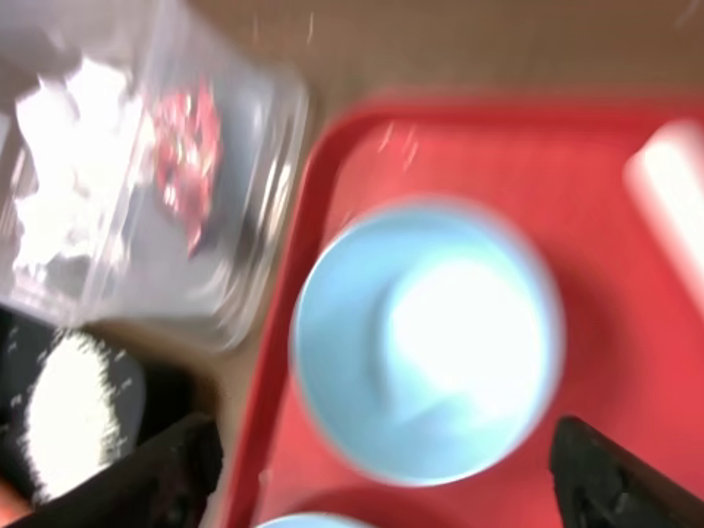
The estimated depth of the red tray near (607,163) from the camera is 22 centimetres.
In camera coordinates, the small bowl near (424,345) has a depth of 24 centimetres.
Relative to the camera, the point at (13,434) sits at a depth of 41 centimetres.
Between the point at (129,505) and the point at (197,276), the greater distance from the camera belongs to the point at (197,276).
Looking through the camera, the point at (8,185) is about 45 centimetres away.
